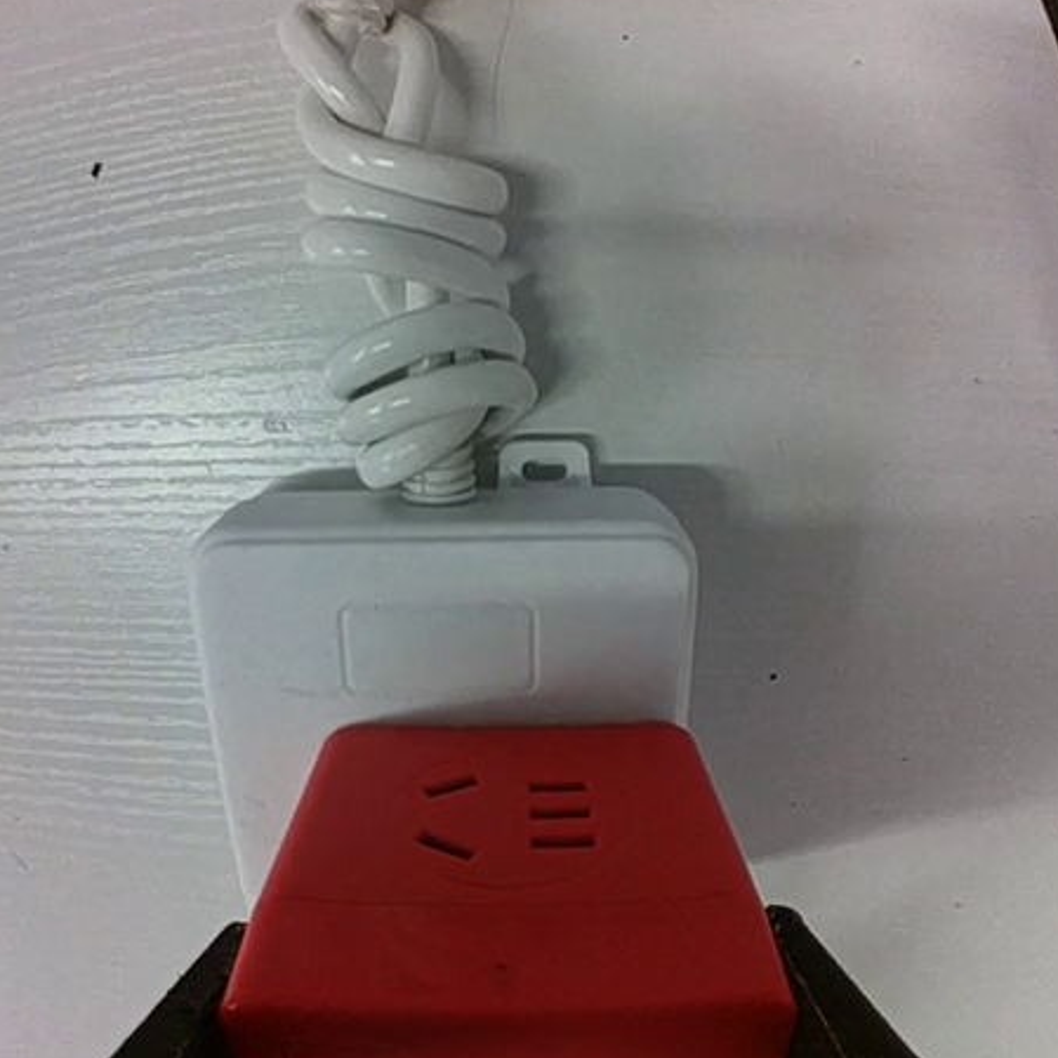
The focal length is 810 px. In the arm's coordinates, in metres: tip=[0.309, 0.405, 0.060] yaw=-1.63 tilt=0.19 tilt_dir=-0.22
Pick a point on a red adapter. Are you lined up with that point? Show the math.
Red adapter: pixel (507, 924)
Spot straight below the gripper: (492, 731)
Error right in the picture ≈ 0.000 m
Error up in the picture ≈ 0.022 m (measured in the arm's xy plane; from this camera angle, the point appears below the landing spot)
Picture right, in the arm's axes = (cos(yaw), sin(yaw)) = (cos(-1.63), sin(-1.63)) = (-0.059, -0.998)
Picture up, in the arm's axes = (-sin(yaw), cos(yaw)) = (0.998, -0.059)
Move = error right · picture right + error up · picture up = 0.000 · (-0.059, -0.998) + 0.022 · (0.998, -0.059) = (0.022, -0.001) m
Target = tip + move = (0.309, 0.405) + (0.022, -0.001) = (0.331, 0.404) m
Length of the move = √(0.022² + (-0.001)²) = 0.022 m
Lined up (within 0.02 m)? 0.022 ≥ 0.02, so no
